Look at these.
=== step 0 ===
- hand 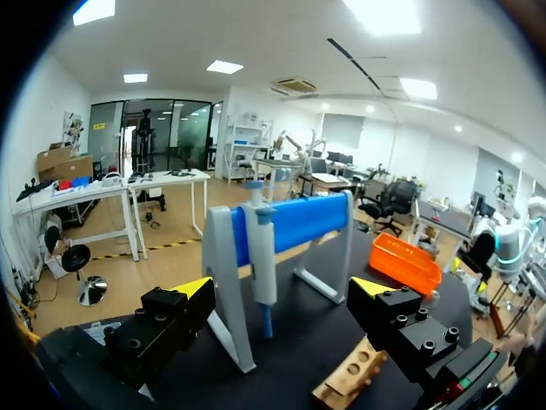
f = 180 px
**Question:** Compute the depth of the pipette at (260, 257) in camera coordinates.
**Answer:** 0.19 meters

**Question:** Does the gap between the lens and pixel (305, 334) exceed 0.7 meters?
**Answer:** nope

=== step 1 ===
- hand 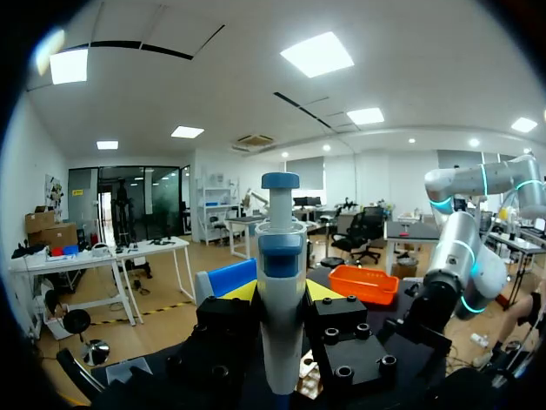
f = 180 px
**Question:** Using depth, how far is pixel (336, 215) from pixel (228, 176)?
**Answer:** 3.68 meters

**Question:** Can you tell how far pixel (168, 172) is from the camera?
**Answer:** 5.35 meters

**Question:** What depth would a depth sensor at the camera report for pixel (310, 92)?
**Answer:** 2.24 meters

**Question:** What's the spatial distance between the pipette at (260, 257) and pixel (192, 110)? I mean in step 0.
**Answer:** 5.98 meters

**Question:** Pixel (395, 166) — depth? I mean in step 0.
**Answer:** 4.26 meters

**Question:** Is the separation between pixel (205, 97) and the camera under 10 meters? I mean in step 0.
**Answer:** yep

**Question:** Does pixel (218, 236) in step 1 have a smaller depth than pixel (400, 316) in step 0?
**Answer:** nope

